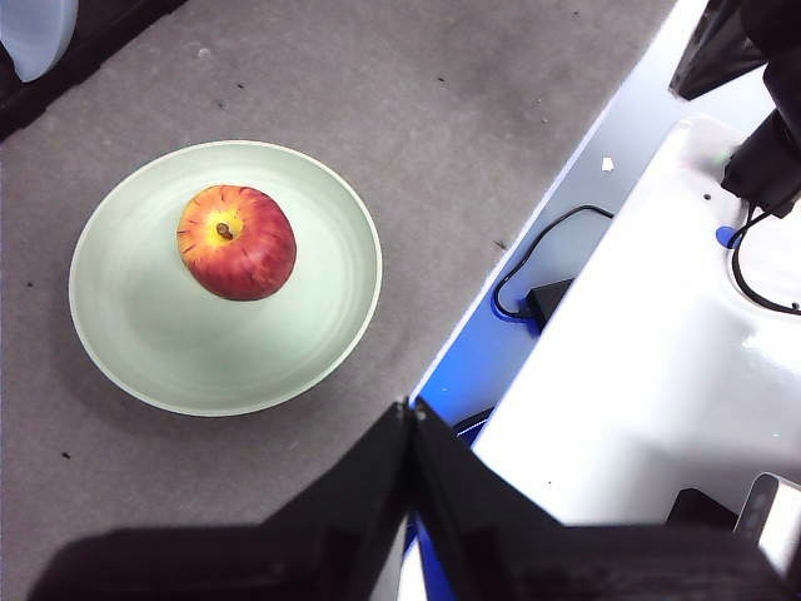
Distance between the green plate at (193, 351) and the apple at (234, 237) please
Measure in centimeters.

8.2 centimeters

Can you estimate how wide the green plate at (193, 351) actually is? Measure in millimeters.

201 millimeters

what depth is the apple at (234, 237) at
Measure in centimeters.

35.8 centimeters

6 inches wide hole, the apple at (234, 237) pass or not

yes

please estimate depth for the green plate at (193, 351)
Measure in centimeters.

37.6 centimeters

